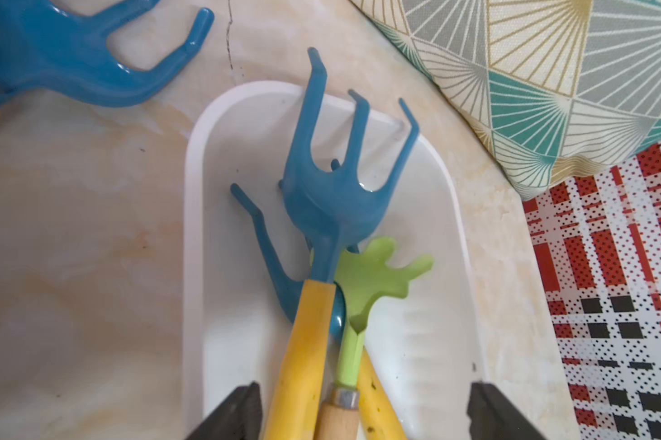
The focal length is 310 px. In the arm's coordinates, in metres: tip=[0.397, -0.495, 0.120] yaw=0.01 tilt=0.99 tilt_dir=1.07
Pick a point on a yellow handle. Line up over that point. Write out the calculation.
Yellow handle: pixel (291, 422)
Where the gripper would land: (274, 381)
Error right in the image: about 0.009 m
Error up in the image: about -0.017 m
Image right, in the arm's axes = (cos(yaw), sin(yaw)) = (cos(0.01), sin(0.01)) = (1.000, 0.010)
Image up, in the arm's axes = (-sin(yaw), cos(yaw)) = (-0.010, 1.000)
Move = error right * image right + error up * image up = 0.009 * (1.000, 0.010) + (-0.017) * (-0.010, 1.000) = (0.009, -0.017) m
Goal = tip + move = (0.397, -0.495) + (0.009, -0.017) = (0.406, -0.512) m
Distance to move = sqrt(0.009^2 + (-0.017)^2) = 0.019 m
Lined up to begin with (within 0.02 m)? 0.019 < 0.02, so yes
